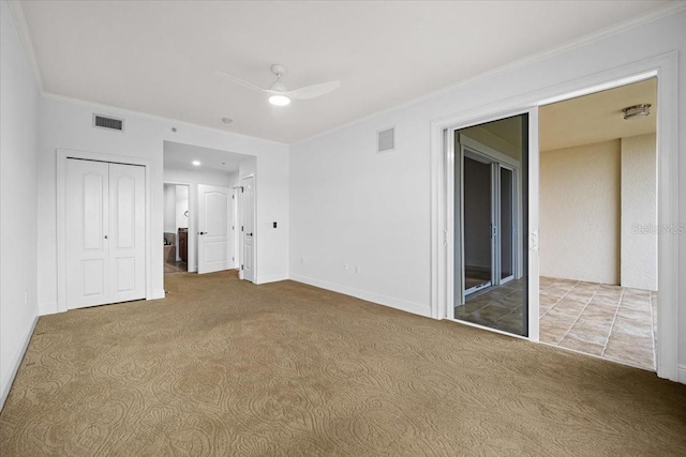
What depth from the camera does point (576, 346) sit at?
10.2 feet

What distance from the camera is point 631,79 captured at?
2633mm

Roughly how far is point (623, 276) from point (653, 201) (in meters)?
1.45

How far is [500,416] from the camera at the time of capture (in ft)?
6.51

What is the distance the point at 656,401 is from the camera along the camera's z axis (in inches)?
83.7

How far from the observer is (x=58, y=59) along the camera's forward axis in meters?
3.19

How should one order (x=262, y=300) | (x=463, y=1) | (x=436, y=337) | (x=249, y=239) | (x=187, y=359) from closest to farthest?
(x=463, y=1)
(x=187, y=359)
(x=436, y=337)
(x=262, y=300)
(x=249, y=239)

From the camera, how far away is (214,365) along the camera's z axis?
270 centimetres

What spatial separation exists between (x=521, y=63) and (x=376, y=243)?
287cm

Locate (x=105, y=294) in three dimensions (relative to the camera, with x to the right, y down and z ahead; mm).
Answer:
(-3575, 1001, 4594)

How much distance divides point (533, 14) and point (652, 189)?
5.14 meters

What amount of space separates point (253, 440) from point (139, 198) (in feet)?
14.6

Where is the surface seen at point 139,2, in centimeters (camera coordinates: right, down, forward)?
(-158, -176, 237)

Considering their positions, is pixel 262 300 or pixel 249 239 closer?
pixel 262 300

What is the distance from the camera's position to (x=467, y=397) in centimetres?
221

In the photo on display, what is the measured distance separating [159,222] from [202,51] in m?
3.05

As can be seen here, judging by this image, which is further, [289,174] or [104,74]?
[289,174]

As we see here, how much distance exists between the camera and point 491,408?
208 centimetres

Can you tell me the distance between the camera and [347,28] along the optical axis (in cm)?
268

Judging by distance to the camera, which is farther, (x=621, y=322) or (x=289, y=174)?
(x=289, y=174)

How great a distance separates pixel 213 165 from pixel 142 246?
290 cm

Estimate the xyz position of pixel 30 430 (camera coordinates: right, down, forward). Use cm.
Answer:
(-189, 122, 184)

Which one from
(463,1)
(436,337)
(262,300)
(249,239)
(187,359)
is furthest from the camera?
(249,239)
